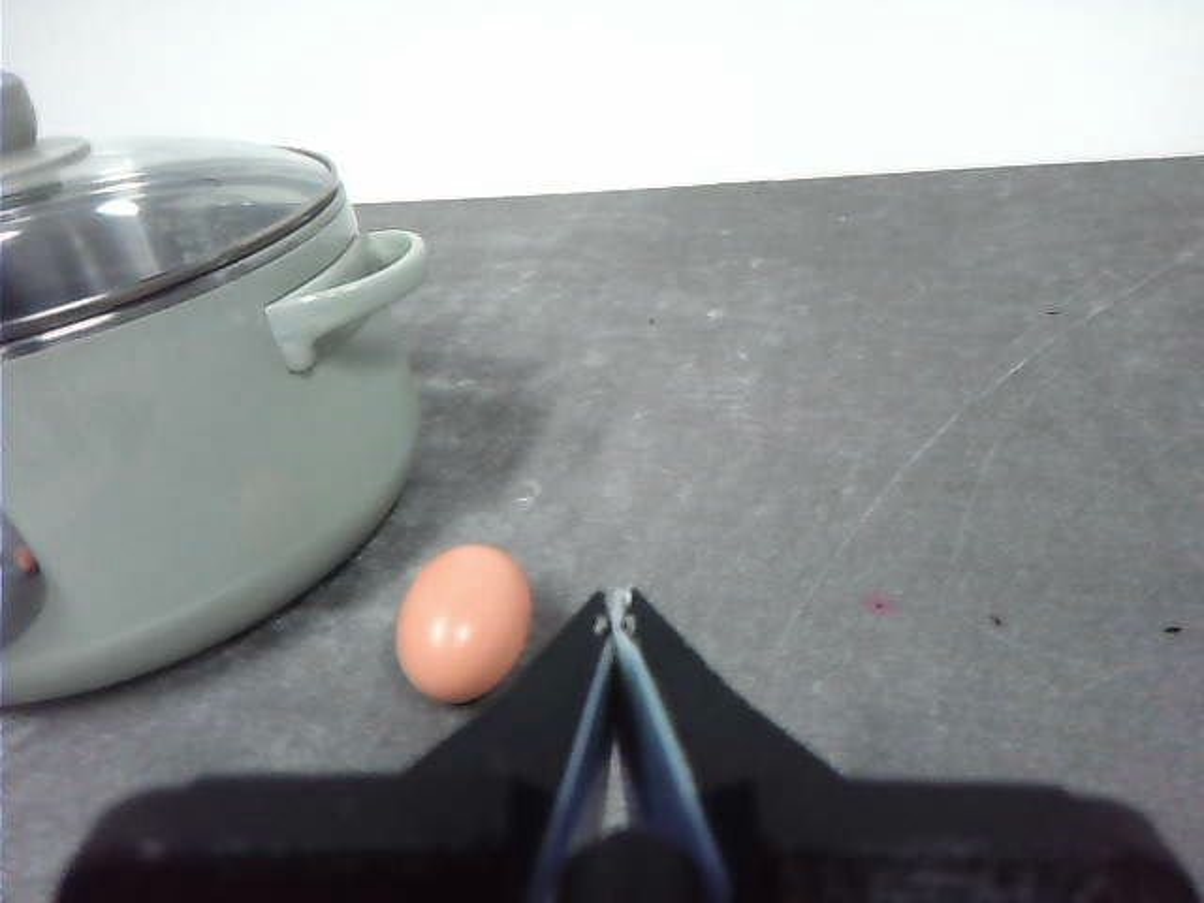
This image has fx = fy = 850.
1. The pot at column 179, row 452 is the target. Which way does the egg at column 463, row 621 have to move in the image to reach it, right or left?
Left.
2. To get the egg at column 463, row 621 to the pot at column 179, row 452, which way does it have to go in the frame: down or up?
Up.
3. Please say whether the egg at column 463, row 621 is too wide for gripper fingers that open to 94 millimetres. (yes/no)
No.
